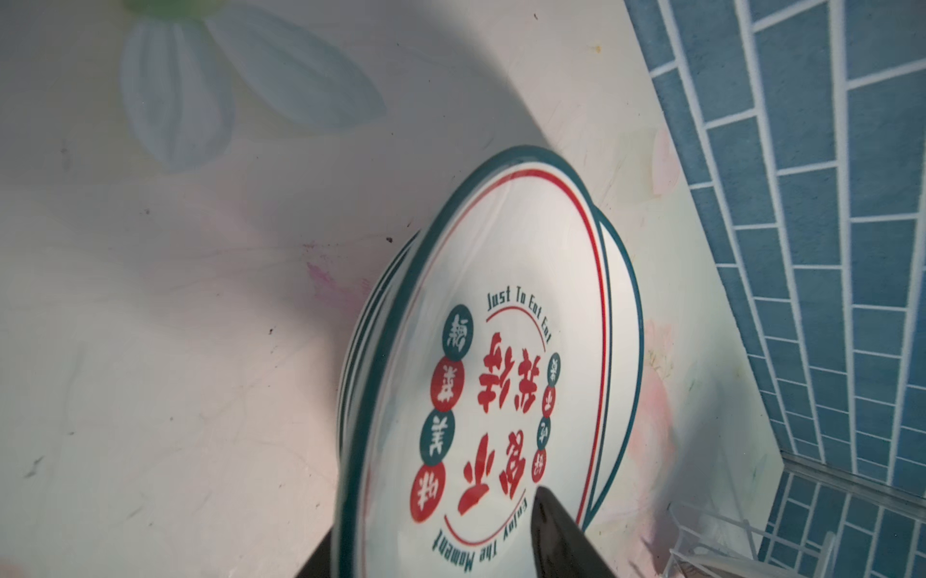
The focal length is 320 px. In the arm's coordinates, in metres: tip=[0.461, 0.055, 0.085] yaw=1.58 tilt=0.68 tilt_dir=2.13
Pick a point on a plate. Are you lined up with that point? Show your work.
Plate: at (490, 384)
Where the gripper would land if lowered vertically: (412, 467)
Offset right in the picture ~ 0.046 m
Offset up in the picture ~ 0.015 m
Picture right, in the arm's axes = (cos(yaw), sin(yaw)) = (cos(1.58), sin(1.58)) = (-0.009, 1.000)
Picture up, in the arm's axes = (-sin(yaw), cos(yaw)) = (-1.000, -0.009)
Move = offset right * picture right + offset up * picture up = 0.046 * (-0.009, 1.000) + 0.015 * (-1.000, -0.009) = (-0.015, 0.046) m
Target = tip + move = (0.461, 0.055) + (-0.015, 0.046) = (0.446, 0.101) m
Length of the move = sqrt((-0.015)**2 + 0.046**2) = 0.048 m
Lined up (within 0.02 m)? 0.048 >= 0.02, so no
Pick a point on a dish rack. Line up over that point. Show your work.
Dish rack: at (696, 560)
Where the gripper would land if lowered vertically: (412, 467)
Offset right in the picture ~ 0.307 m
Offset up in the picture ~ -0.197 m
Picture right, in the arm's axes = (cos(yaw), sin(yaw)) = (cos(1.58), sin(1.58)) = (-0.009, 1.000)
Picture up, in the arm's axes = (-sin(yaw), cos(yaw)) = (-1.000, -0.009)
Move = offset right * picture right + offset up * picture up = 0.307 * (-0.009, 1.000) + (-0.197) * (-1.000, -0.009) = (0.194, 0.309) m
Target = tip + move = (0.461, 0.055) + (0.194, 0.309) = (0.655, 0.364) m
Length of the move = sqrt(0.194**2 + 0.309**2) = 0.365 m
Already lined up (within 0.02 m)? 0.365 >= 0.02, so no
